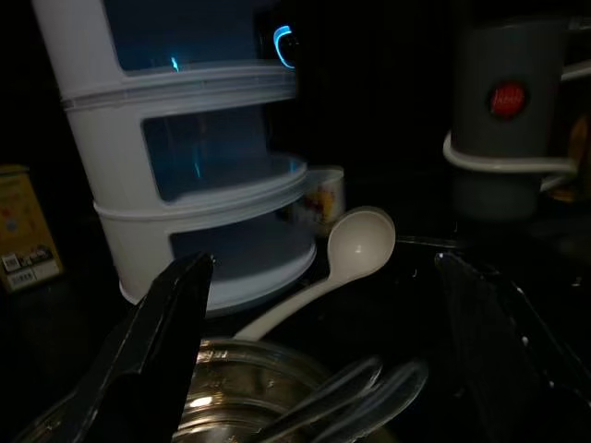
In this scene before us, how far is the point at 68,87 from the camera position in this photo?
1.031 ft

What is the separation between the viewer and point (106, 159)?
0.327 metres

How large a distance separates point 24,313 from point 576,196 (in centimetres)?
75.0

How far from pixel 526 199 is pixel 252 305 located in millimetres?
390

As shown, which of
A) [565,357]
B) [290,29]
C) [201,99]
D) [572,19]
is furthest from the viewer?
[290,29]

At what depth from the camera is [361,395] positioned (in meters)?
0.179

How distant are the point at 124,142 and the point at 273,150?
10.92 inches

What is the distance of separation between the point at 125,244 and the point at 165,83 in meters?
0.157

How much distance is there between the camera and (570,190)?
1.826 feet

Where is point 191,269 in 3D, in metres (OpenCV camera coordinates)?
(-0.025, 0.012, 0.091)

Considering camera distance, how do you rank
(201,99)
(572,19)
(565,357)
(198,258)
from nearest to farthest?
(565,357) < (198,258) < (201,99) < (572,19)

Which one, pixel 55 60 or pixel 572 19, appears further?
pixel 572 19

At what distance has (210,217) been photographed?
338 millimetres

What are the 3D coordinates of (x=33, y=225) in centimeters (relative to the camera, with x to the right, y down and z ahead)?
(-32.1, 0.8, 46.0)

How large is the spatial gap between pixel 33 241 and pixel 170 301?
0.487 metres

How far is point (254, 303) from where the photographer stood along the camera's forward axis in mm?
374

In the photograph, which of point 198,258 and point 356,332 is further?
point 356,332

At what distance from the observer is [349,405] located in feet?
0.611

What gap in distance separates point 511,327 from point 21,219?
53.0 centimetres

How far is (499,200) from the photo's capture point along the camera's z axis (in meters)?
0.499

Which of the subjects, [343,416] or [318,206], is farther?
[318,206]

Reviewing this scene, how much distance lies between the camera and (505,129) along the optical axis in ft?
1.513

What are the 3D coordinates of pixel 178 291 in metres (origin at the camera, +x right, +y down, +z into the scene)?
(-0.026, 0.016, 0.082)
